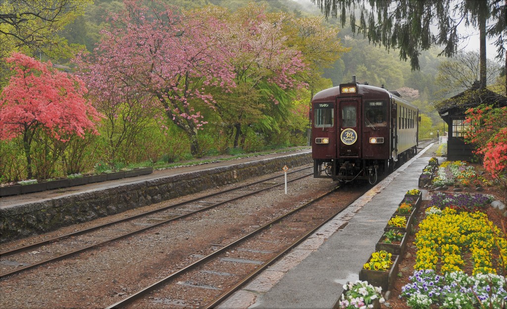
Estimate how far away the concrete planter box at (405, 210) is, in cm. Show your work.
Opposite edges: (395, 210), (414, 212)
True span ≈ 30.8 cm
Apparent span = √((414 − 395)² + (212 − 210)²) = 19 px
Focal length ≈ 410 px
Distance = focal length × true span ÷ apparent span = 410 × 30.8 ÷ 19 = 664.6 cm
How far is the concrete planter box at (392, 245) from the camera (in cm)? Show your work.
Opposite edges: (375, 244), (406, 244)
True span ≈ 35.7 cm
Apparent span = 406 − 375 = 31 px
Distance = focal length × true span ÷ apparent span = 410 × 35.7 ÷ 31 = 472.2 cm
